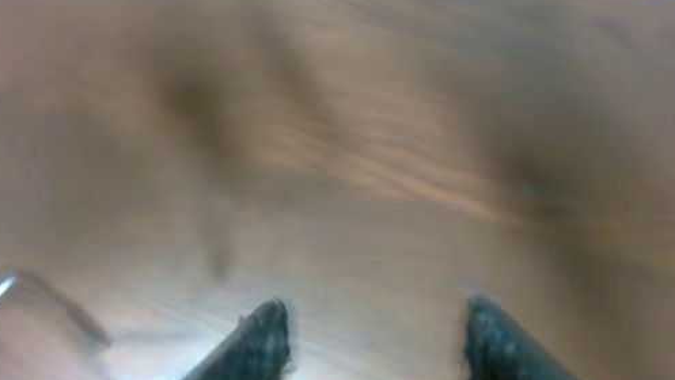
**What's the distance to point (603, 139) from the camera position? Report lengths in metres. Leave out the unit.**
0.463

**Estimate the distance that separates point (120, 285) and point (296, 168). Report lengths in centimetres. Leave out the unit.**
20.4

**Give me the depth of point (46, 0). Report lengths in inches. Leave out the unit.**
20.4

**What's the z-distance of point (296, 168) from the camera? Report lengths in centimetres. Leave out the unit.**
46.3

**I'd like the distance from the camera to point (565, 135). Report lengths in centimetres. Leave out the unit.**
46.5

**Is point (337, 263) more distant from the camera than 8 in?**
Yes.

